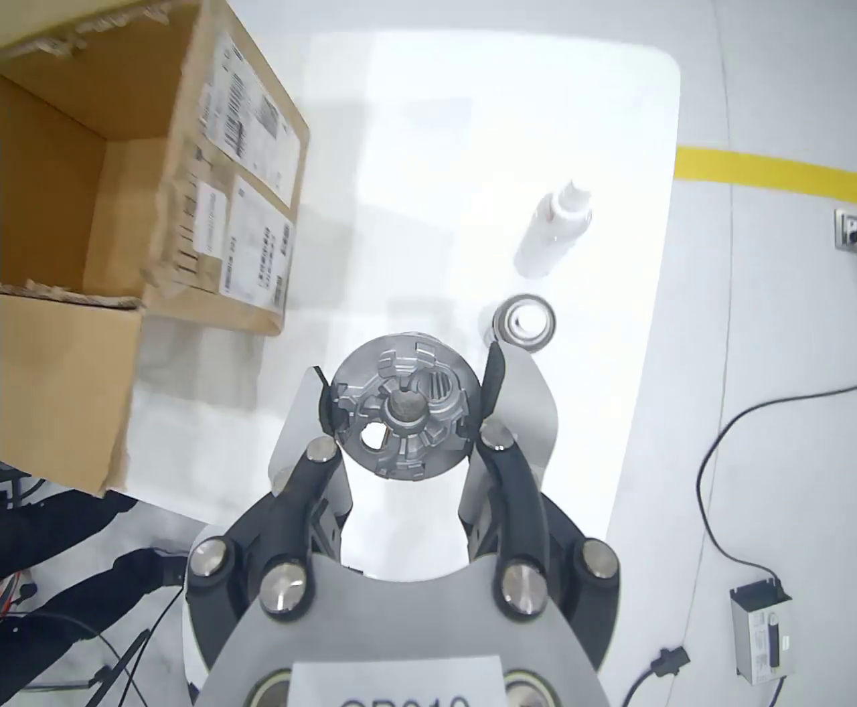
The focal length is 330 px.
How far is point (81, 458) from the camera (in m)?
0.202
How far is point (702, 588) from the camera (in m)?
0.777
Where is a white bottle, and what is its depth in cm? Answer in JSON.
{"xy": [564, 214], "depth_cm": 20.5}
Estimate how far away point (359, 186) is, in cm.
34.5
